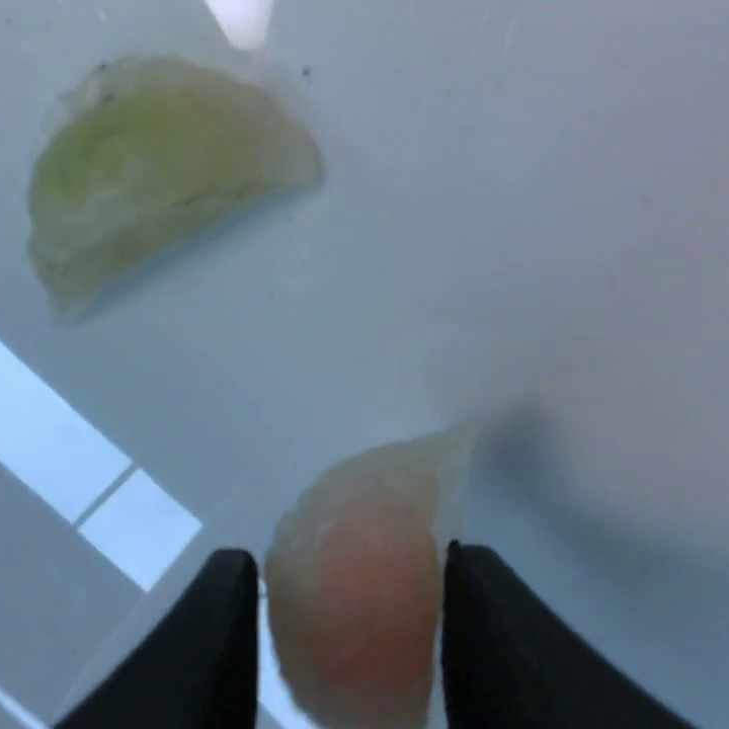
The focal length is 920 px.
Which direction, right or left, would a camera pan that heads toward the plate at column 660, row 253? right
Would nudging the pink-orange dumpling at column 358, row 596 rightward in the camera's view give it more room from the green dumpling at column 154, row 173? yes
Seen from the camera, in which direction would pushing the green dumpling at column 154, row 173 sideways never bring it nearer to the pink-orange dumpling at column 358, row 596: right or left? left
